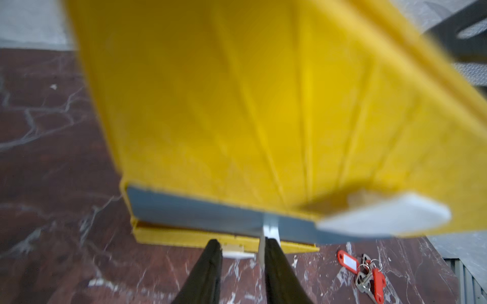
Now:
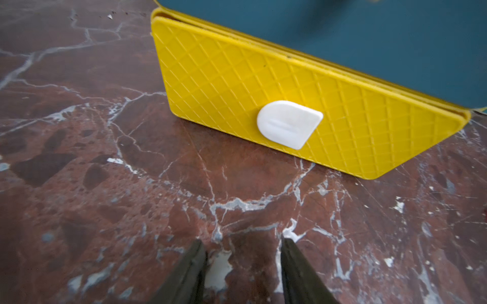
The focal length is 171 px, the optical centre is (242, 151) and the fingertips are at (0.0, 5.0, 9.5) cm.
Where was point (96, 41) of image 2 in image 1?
[43, 130]
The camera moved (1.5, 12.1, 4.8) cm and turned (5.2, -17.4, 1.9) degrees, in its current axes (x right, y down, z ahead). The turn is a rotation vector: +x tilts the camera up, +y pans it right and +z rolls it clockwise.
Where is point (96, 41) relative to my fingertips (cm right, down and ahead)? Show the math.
Match in image 1: (43, 130)
Lens distortion: small
Corrected for the turn = (43, 130) rotated by (-5.2, 17.4, -1.9) degrees = (136, 153)
Parallax in y = 153 - 41 = 112 px
Pixels from centre = 153 - 151 = 2 px
Depth = (focal length * move down - pixels from centre * move ahead) / parallax = (171 * 12.1 - 2 * 4.8) / 112 = (2069.1 - 9.6) / 112 = 2059.5 / 112 = 18.4 cm
Right of the camera ≈ -15.8 cm
Down from the camera ≈ -11.1 cm
Offset = (right, down, depth) - fingertips = (-15.8, -11.1, 18.4) - (0.0, 5.0, 9.5) = (-15.8, -16.1, 8.9) cm
Between the fingers? no
